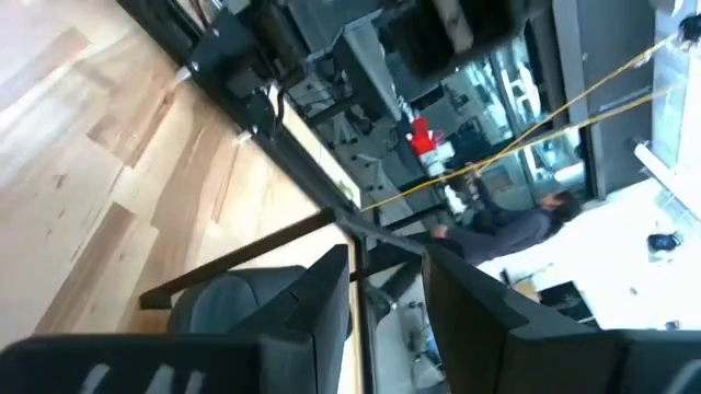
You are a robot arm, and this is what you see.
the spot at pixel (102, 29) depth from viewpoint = 35 cm
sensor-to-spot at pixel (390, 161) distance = 411 cm
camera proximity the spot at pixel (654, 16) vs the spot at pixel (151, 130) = the spot at pixel (151, 130)
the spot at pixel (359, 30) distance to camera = 92 cm
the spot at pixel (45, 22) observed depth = 30 cm
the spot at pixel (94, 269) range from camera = 25 cm
